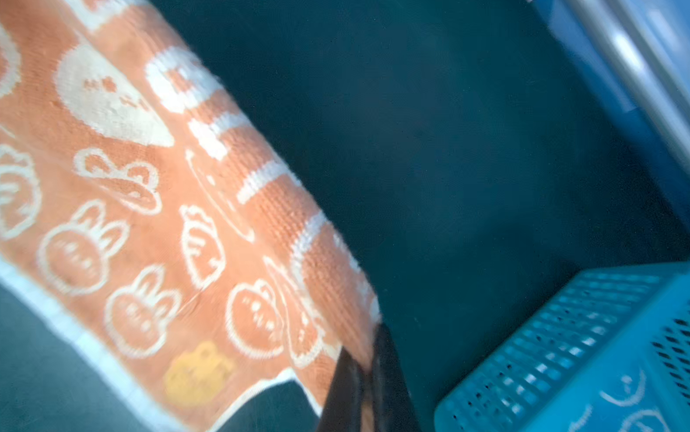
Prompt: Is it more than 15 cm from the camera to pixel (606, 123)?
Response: Yes

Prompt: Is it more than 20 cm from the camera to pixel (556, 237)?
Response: Yes

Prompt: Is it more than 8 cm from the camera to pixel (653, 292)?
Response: Yes

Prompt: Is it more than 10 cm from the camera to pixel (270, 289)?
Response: Yes

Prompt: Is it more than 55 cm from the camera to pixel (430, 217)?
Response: No

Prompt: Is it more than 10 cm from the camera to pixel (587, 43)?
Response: Yes

